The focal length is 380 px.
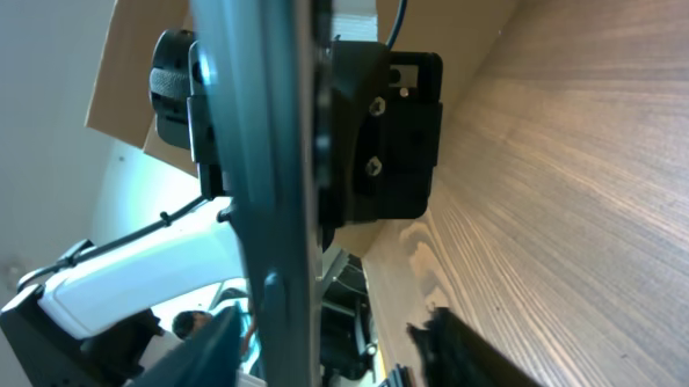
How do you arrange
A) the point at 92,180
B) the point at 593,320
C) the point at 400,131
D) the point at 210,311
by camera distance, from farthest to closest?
the point at 210,311
the point at 92,180
the point at 593,320
the point at 400,131

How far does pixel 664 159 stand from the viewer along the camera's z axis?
1.152 feet

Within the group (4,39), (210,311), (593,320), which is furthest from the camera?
(210,311)

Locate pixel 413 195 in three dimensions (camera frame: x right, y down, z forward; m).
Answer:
(0.028, 0.001, 0.155)

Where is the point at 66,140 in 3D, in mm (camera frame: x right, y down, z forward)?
(-1671, -317, 2205)

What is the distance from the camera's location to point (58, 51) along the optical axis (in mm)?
2017

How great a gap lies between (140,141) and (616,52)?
0.94m

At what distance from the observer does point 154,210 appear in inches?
95.46

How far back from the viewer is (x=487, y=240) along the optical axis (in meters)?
0.54

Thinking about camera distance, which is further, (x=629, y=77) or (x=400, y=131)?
(x=629, y=77)

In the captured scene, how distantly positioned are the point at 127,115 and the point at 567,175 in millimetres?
894

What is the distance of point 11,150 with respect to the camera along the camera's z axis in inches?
85.60

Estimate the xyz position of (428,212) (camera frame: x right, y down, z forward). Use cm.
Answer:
(16.5, 3.7, 74.5)

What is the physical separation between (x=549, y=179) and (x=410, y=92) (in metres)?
0.39

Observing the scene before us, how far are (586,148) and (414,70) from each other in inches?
15.01

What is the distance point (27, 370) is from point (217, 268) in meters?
0.20

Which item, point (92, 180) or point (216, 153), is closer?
point (216, 153)

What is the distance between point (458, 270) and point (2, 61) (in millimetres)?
2628

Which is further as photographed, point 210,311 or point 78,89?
point 210,311

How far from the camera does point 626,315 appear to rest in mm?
324

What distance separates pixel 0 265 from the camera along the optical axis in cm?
241.5

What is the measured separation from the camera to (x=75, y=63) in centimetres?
205.3

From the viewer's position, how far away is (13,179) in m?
2.24
